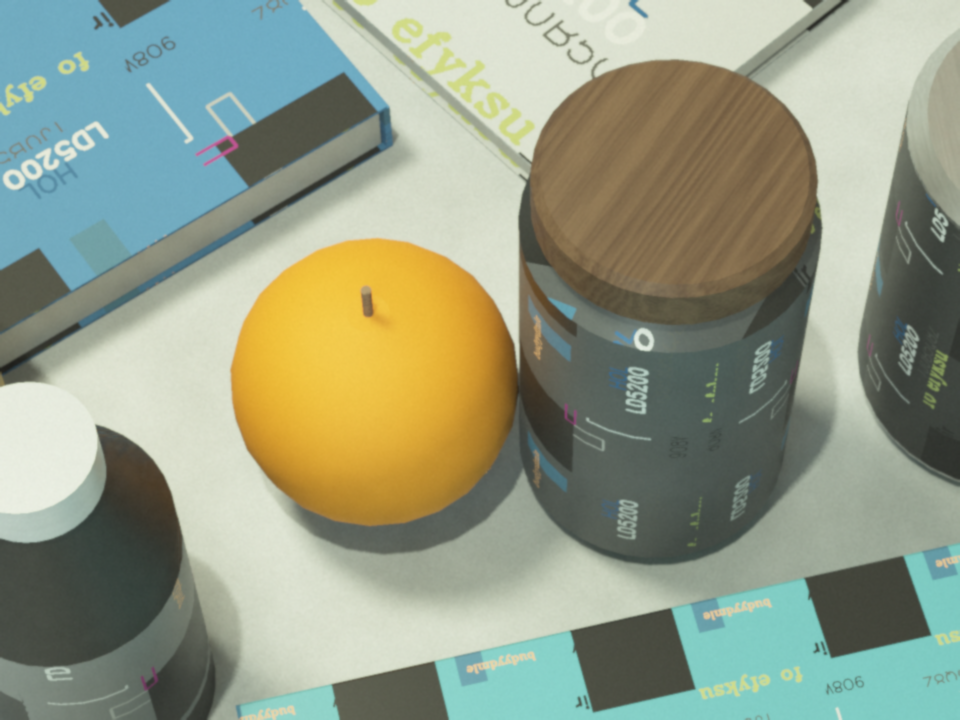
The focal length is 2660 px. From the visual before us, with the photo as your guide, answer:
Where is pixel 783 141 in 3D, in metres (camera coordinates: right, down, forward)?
(0.065, -0.046, 0.565)

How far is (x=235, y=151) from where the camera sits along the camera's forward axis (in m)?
0.69

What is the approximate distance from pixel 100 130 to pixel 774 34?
0.18m

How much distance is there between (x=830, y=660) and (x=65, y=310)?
8.84 inches

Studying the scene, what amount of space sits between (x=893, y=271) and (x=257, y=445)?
0.15m

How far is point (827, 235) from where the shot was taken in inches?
27.63

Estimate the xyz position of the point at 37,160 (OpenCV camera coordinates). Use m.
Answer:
(-0.116, -0.052, 0.695)

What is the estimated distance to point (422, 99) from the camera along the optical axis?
72.6cm

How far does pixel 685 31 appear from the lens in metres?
0.72

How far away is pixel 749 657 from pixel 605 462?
0.197 ft

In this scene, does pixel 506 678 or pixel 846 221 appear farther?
pixel 846 221

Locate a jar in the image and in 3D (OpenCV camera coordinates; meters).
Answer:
(663, 304), at (0.038, -0.012, 0.551)

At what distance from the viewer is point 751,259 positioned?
55.1cm

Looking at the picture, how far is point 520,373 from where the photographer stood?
2.059ft

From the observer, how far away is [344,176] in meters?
0.71

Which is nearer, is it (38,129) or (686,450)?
(686,450)

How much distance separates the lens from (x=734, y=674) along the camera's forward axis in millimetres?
578

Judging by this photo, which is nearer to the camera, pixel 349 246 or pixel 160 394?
pixel 349 246
